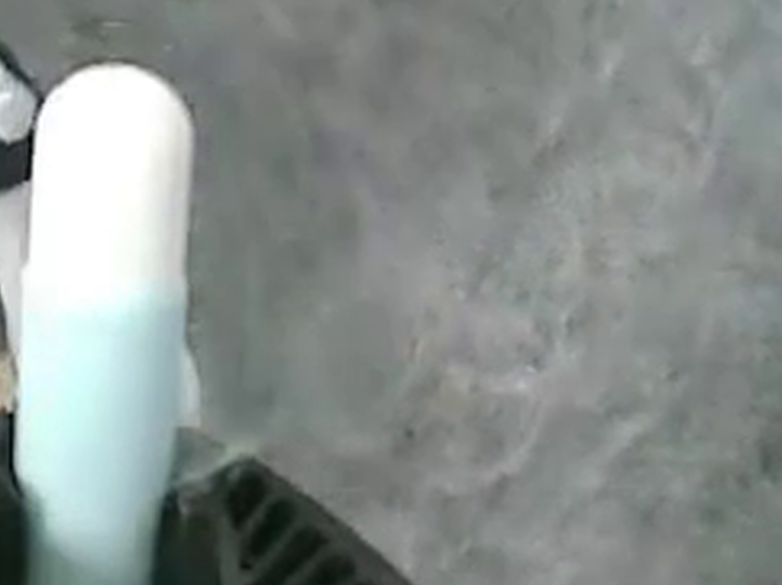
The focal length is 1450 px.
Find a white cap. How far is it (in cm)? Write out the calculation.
Position in the image: (114, 121)
Opposite edges: (103, 298), (119, 66)
Span in pixels = sqrt((119 - 103)^2 + (298 - 66)^2) = 233 px
Physical span: about 2.0 cm
Depth = focal length * physical span / span in pixels = 1450 * 2.0 / 233 = 12.4 cm
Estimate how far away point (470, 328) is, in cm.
30.1
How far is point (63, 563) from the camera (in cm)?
13.0
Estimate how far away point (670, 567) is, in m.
0.28
